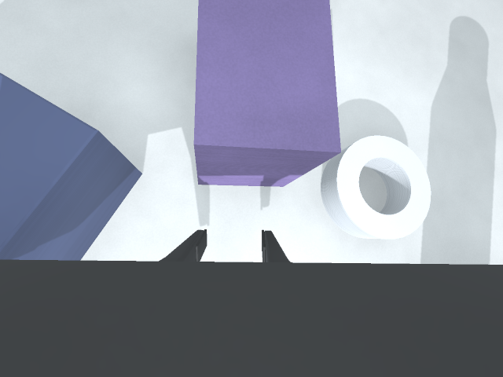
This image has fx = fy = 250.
Q1. Q: in the tool frame, how should the end effector translate to align with the block at (264, 91), in cm? Spell it out.
A1. One centimetre right, six centimetres up.

Q2. Should the TCP slide left or right to align with the roll of tape at (397, 181)?
A2. Right.

Q3. Which side would I find the cube at (54, 178) on relative to my fingers, left or right?
A3. Left.

